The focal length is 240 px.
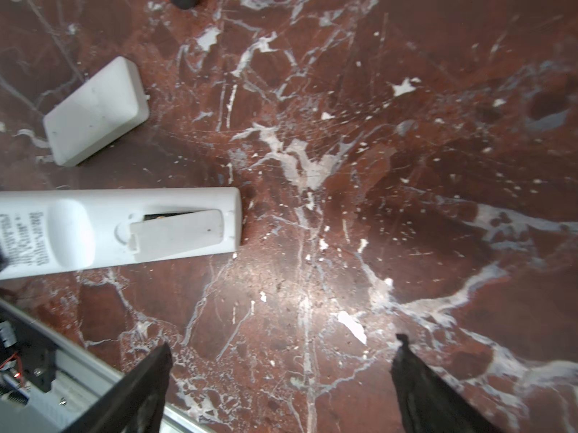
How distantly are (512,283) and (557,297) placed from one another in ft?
0.071

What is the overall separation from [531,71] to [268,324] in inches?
9.07

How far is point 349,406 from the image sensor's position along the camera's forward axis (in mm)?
192

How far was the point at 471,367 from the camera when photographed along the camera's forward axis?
6.44 inches

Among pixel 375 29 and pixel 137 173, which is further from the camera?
pixel 137 173

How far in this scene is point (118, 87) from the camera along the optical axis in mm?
214

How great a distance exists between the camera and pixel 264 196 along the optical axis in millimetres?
197

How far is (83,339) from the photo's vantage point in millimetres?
292

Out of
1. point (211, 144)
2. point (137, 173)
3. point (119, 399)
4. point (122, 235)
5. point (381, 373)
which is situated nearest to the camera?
point (119, 399)

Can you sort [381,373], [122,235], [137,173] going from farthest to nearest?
[137,173] → [381,373] → [122,235]

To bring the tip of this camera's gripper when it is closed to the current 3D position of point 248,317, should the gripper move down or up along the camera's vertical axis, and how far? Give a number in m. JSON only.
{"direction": "down", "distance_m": 0.032}

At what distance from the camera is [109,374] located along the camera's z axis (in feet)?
0.925

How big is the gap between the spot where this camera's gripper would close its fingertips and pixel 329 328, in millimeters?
108

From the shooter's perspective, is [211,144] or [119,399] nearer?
[119,399]

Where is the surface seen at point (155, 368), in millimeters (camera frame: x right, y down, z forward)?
(-45, 48, 80)

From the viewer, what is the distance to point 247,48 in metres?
0.190

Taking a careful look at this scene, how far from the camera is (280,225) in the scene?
0.641ft

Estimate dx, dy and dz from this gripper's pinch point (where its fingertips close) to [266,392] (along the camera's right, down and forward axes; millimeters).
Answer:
(-15, 96, 121)

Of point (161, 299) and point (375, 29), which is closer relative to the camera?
point (375, 29)

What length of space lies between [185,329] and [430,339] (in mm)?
212

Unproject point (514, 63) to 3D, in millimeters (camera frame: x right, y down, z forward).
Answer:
(126, -80, 143)

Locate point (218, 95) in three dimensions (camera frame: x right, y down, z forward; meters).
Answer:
(-0.059, -0.094, 0.202)

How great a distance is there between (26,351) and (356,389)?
17.37 inches

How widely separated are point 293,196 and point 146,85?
0.570 feet

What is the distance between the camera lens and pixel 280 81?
0.185 meters

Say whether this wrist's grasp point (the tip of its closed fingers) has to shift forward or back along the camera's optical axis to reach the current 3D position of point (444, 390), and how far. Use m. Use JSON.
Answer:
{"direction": "back", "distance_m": 0.024}

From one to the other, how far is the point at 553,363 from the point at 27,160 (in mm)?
529
